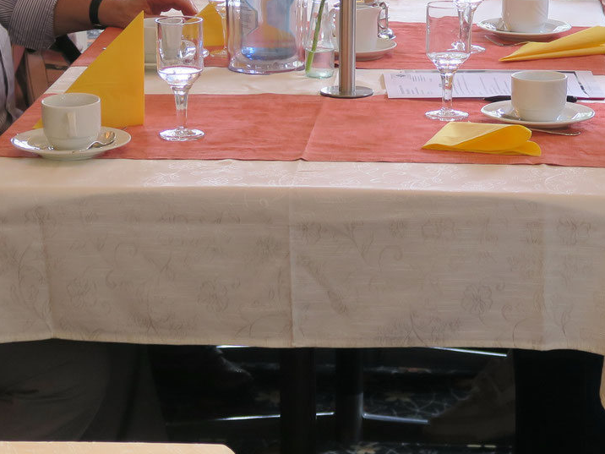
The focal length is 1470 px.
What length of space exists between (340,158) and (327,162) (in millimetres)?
19

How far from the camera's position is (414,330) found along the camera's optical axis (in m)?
1.63

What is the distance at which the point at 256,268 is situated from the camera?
1630 mm

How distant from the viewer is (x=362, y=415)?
2375mm

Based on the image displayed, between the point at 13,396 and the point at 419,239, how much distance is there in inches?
24.2

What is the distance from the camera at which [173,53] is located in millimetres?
1776

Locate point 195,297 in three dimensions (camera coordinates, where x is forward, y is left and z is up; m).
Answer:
(1.65, 0.12, -0.08)

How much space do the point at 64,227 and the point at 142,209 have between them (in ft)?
0.30

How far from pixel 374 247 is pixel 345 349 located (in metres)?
0.75

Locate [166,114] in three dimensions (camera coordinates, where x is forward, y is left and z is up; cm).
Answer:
(191, 18, 15)

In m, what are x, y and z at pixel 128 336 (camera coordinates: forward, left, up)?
(1.68, 0.20, -0.12)

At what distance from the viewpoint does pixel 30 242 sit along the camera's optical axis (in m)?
1.65

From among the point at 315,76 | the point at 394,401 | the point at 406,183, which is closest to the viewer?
the point at 406,183

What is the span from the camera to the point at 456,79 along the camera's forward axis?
6.73ft

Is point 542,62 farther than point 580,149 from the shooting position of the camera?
Yes

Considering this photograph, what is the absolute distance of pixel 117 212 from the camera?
5.32 ft

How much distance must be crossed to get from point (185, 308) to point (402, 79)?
56cm

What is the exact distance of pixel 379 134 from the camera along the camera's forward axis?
5.84 feet

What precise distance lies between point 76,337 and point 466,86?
2.18 feet

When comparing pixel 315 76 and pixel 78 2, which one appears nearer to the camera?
pixel 315 76

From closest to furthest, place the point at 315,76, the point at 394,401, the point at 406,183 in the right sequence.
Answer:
the point at 406,183
the point at 315,76
the point at 394,401

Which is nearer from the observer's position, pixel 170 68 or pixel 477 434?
pixel 170 68

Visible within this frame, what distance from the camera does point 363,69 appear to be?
83.9 inches
